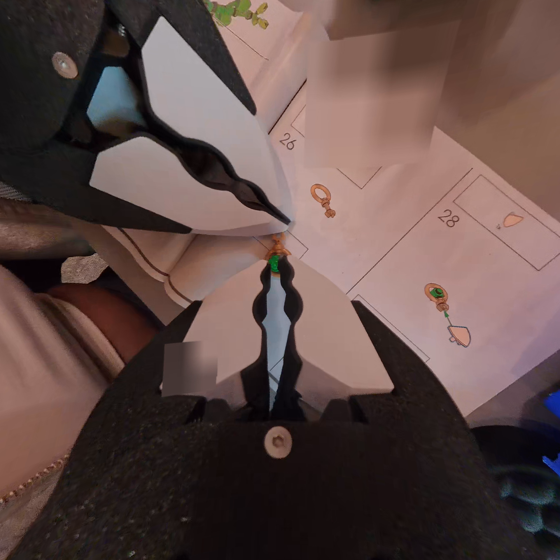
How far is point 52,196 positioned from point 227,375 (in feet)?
0.30

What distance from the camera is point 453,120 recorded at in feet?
0.40

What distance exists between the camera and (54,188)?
0.09 m

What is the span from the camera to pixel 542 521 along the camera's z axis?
0.377 feet

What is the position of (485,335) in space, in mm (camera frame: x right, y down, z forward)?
(113, 30, 129)

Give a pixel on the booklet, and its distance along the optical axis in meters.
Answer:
[379,242], 0.135 meters

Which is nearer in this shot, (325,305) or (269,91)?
(325,305)

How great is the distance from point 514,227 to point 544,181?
0.080 ft

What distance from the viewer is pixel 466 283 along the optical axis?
0.420ft

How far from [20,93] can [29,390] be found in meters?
0.16

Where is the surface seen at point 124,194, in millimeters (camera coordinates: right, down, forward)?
(-63, -34, 95)

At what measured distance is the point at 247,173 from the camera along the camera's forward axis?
0.11 meters

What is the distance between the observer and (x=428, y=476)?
0.04 m

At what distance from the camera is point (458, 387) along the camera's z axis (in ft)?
0.44

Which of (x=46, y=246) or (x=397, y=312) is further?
(x=46, y=246)

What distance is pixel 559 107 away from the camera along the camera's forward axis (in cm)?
11.1

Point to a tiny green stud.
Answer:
[274, 260]

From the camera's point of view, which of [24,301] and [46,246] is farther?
[46,246]

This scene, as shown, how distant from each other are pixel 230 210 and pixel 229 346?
6.8cm
